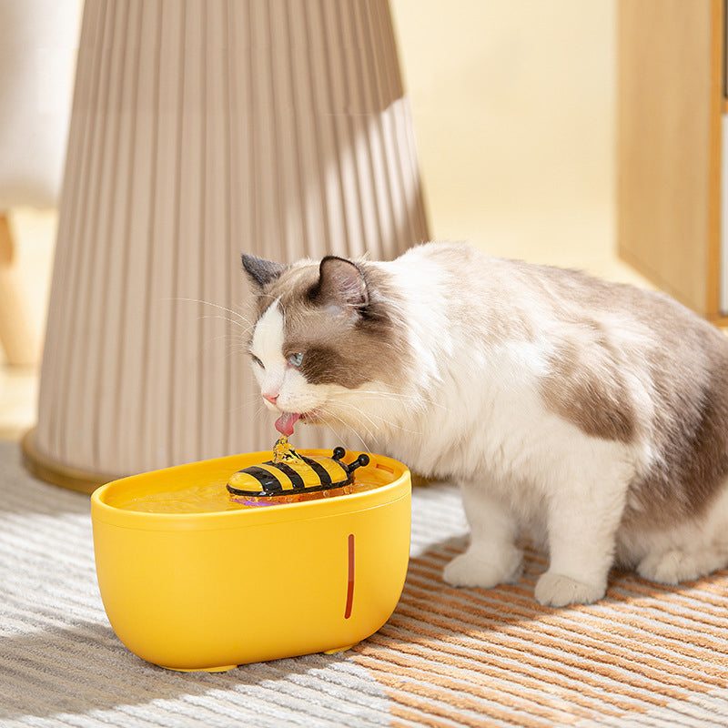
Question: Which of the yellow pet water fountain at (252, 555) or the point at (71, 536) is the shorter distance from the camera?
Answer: Going with the yellow pet water fountain at (252, 555).

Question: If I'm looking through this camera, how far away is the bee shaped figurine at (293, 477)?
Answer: Depth: 106.9 cm.

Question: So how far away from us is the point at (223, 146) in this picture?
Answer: Approximately 136.2 cm.

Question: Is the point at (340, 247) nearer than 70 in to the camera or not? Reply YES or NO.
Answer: YES.

